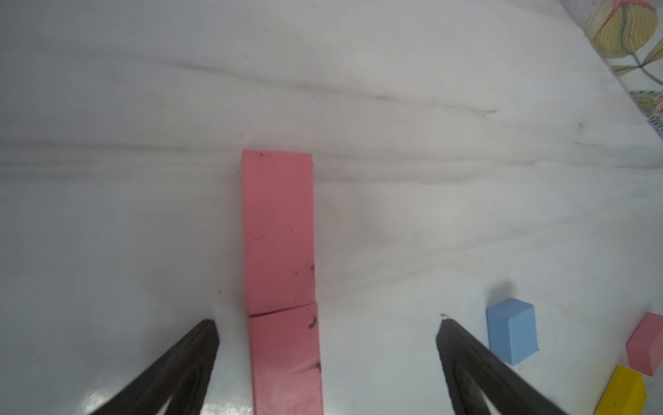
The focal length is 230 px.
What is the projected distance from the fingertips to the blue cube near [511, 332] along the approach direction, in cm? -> 3.6 cm
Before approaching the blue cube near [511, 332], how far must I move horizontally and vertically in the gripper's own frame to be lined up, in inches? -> right by 4.6 in / down by 1.9 in
